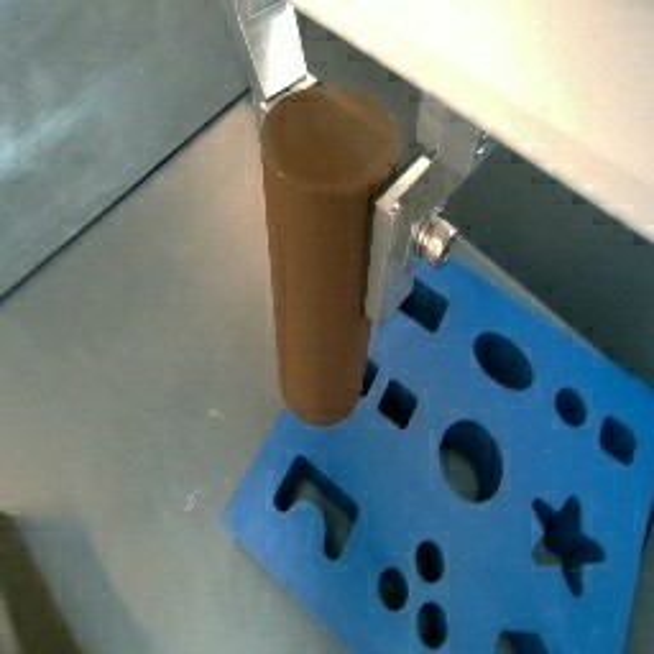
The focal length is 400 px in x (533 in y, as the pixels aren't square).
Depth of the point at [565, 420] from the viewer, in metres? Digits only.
0.302
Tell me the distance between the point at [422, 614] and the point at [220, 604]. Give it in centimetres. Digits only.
14.0
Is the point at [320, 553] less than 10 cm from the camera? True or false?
False.
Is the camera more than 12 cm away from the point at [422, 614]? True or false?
True.
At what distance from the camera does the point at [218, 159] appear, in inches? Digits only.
17.6
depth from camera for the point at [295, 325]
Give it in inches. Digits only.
5.6
